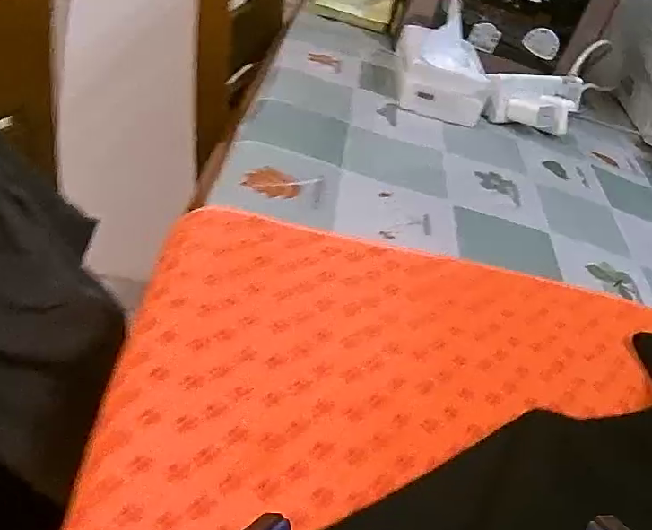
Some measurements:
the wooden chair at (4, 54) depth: 48.4 cm
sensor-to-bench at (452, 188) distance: 61.3 cm
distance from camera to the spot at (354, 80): 77.6 cm
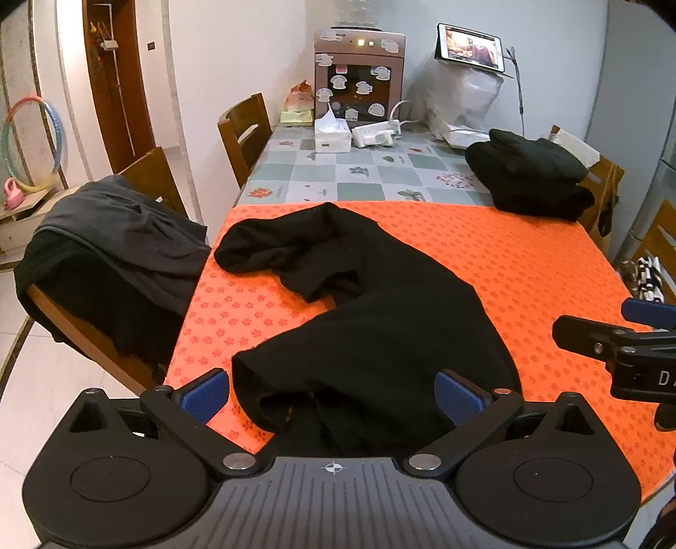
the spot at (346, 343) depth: 29.6 cm
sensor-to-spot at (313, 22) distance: 82.7 cm
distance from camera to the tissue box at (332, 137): 76.6 cm
